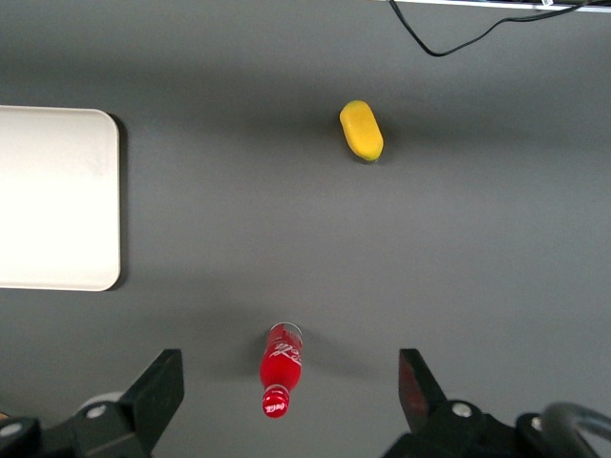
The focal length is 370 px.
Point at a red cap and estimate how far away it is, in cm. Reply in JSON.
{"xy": [277, 398], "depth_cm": 39.6}
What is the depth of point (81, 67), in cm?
52.9
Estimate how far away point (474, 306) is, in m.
0.570
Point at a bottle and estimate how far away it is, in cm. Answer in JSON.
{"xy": [281, 364], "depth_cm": 45.0}
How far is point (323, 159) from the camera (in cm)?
54.7
